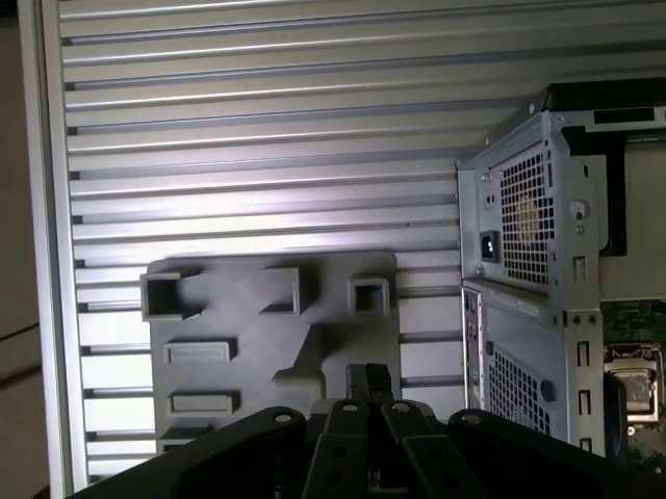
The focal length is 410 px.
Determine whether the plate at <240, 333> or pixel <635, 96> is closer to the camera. Pixel <635, 96>
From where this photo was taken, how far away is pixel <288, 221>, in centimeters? 35.8 cm
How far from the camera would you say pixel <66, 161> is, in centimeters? 36.7 cm
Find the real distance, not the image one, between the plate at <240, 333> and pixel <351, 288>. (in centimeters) 11.1 cm
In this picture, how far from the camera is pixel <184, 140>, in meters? 0.360 m
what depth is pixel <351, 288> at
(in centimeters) 31.4 cm
